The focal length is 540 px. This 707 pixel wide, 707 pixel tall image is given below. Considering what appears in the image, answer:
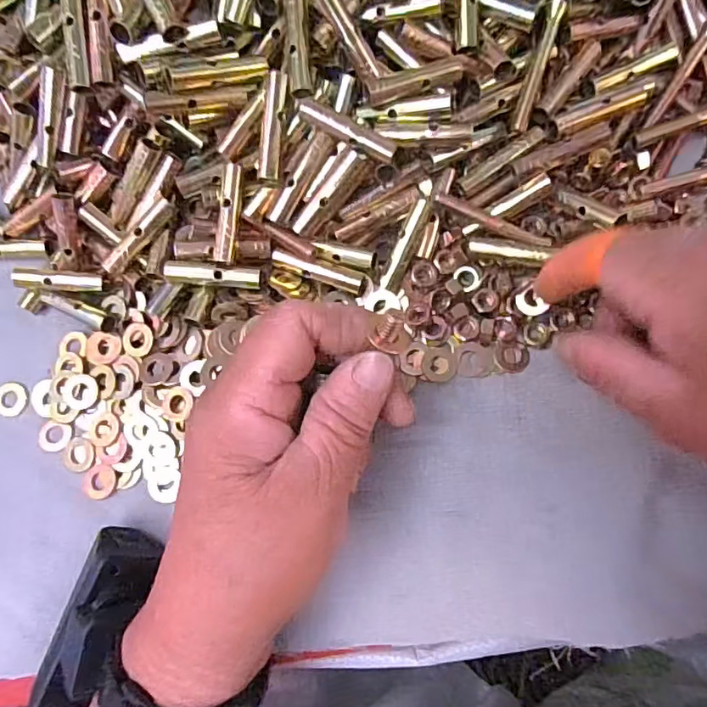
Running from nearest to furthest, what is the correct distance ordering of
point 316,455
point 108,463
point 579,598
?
point 316,455, point 579,598, point 108,463

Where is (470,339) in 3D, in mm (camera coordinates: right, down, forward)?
(55, -6, 254)

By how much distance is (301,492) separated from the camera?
17.0cm

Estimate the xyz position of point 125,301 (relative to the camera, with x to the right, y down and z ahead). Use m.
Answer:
(-0.110, -0.025, 0.265)

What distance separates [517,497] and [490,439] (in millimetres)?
28

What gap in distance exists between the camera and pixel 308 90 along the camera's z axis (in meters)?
0.234

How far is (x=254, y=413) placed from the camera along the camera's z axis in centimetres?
17.2

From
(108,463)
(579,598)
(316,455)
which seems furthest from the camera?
(108,463)

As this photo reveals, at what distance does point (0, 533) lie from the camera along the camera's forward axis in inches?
9.76

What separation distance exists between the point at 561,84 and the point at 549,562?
0.701 ft

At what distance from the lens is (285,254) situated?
25.2 cm

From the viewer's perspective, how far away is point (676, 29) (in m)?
0.263

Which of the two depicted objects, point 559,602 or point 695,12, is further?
point 695,12

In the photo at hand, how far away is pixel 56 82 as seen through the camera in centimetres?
24.7

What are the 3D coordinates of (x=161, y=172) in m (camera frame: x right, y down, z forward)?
(-0.087, -0.082, 0.253)

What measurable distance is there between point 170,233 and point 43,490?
0.135 metres

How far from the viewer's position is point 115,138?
0.844 ft

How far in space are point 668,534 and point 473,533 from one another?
8.3 centimetres

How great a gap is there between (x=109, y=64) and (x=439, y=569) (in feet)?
0.844

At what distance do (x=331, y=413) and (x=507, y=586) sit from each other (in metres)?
0.118

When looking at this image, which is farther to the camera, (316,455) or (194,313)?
(194,313)

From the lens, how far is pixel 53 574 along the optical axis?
0.788 ft
